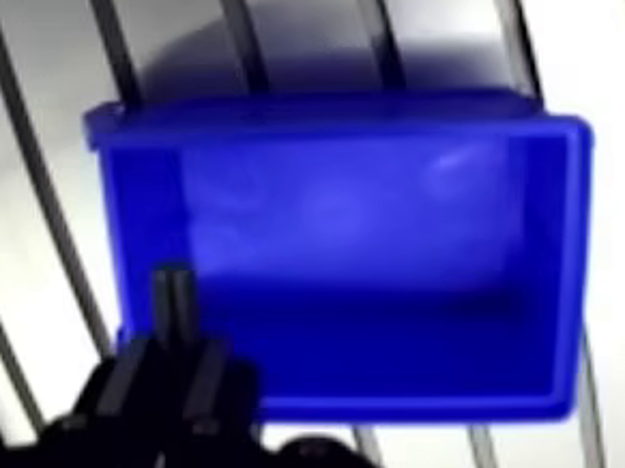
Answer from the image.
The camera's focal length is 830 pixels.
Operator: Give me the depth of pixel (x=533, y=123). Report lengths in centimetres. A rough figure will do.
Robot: about 23 cm
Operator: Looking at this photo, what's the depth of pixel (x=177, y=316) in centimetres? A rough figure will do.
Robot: about 17 cm
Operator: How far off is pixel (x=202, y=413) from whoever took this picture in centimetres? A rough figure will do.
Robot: about 14 cm
